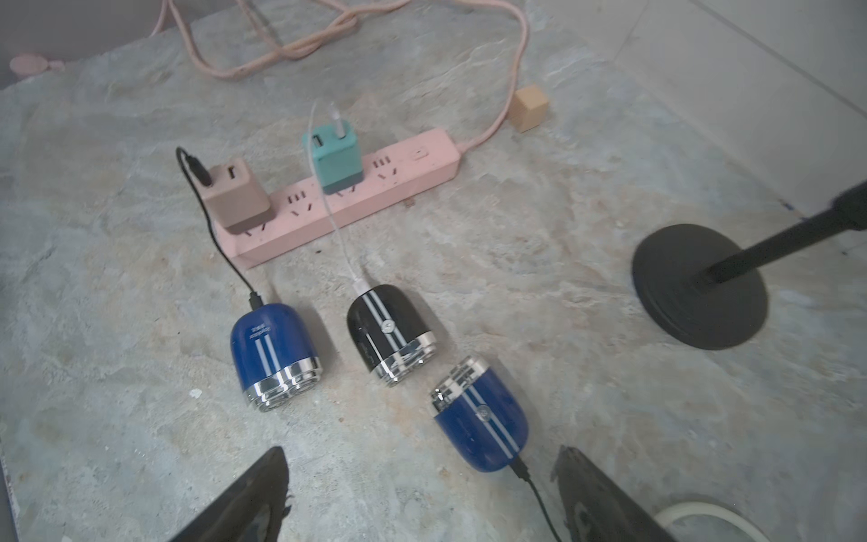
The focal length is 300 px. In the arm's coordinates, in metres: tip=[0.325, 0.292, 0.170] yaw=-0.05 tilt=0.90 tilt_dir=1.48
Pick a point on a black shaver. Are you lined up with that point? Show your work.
Black shaver: pixel (390, 328)
Spot straight below the gripper: (410, 447)
Offset right in the image ≈ -0.018 m
Offset up in the image ≈ 0.078 m
Image right, in the arm's axes = (cos(yaw), sin(yaw)) = (cos(-0.05), sin(-0.05)) = (0.999, -0.050)
Image up, in the arm's axes = (-sin(yaw), cos(yaw)) = (0.050, 0.999)
Move = offset right × image right + offset up × image up = -0.018 × (0.999, -0.050) + 0.078 × (0.050, 0.999) = (-0.014, 0.079) m
Goal = tip + move = (0.325, 0.292) + (-0.014, 0.079) = (0.311, 0.371) m
Distance to move = √((-0.014)² + 0.079²) = 0.080 m
Lined up (within 0.02 m)? 0.080 ≥ 0.02, so no
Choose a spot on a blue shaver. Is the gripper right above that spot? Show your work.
Blue shaver: pixel (478, 422)
Spot straight below the gripper: (410, 447)
Offset right in the image ≈ 0.047 m
Offset up in the image ≈ 0.016 m
Image right, in the arm's axes = (cos(yaw), sin(yaw)) = (cos(-0.05), sin(-0.05)) = (0.999, -0.050)
Image up, in the arm's axes = (-sin(yaw), cos(yaw)) = (0.050, 0.999)
Move = offset right × image right + offset up × image up = 0.047 × (0.999, -0.050) + 0.016 × (0.050, 0.999) = (0.048, 0.014) m
Goal = tip + move = (0.325, 0.292) + (0.048, 0.014) = (0.373, 0.306) m
Distance to move = √(0.048² + 0.014²) = 0.050 m
Lined up (within 0.02 m)? 0.050 ≥ 0.02, so no
